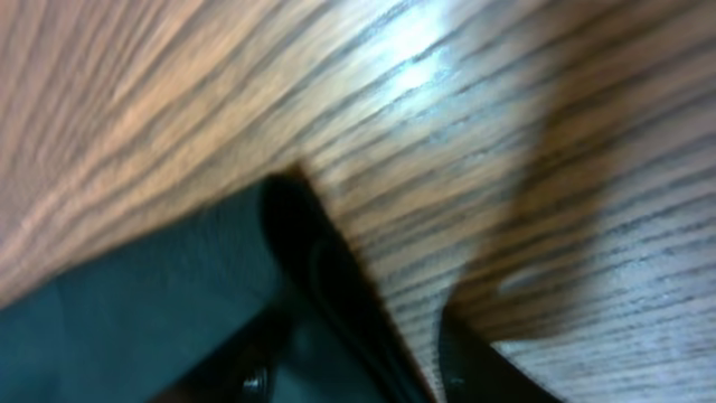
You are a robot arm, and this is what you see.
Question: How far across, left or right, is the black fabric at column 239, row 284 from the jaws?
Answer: 33 mm left, more or less.

